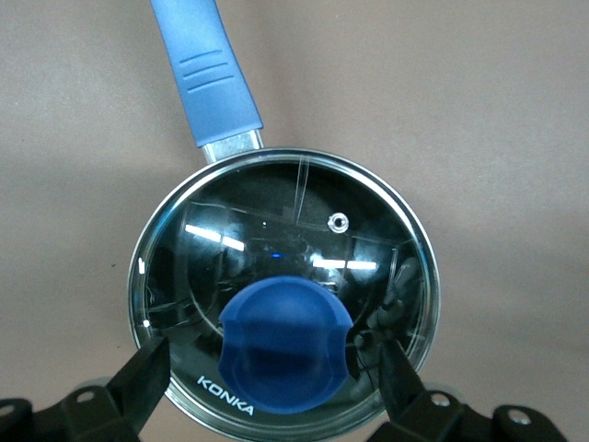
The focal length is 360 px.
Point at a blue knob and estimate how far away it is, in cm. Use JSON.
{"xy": [287, 326], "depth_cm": 15.5}
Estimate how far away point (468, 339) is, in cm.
29.6
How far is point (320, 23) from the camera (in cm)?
25.8
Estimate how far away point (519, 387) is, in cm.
30.5
